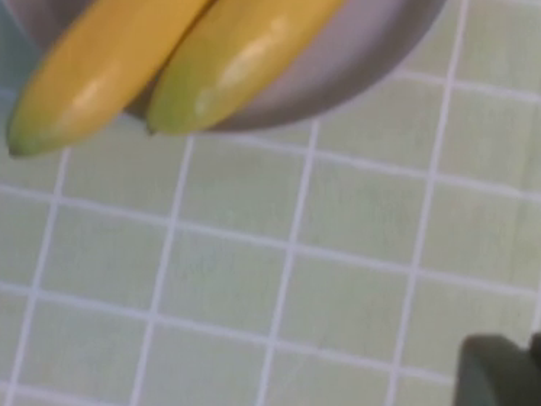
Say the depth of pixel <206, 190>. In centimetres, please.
35.2

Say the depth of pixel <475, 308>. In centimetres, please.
35.3

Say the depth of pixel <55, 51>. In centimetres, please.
31.0

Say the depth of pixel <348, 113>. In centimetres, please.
35.9

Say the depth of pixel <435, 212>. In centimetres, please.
35.6

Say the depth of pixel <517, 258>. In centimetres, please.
35.6

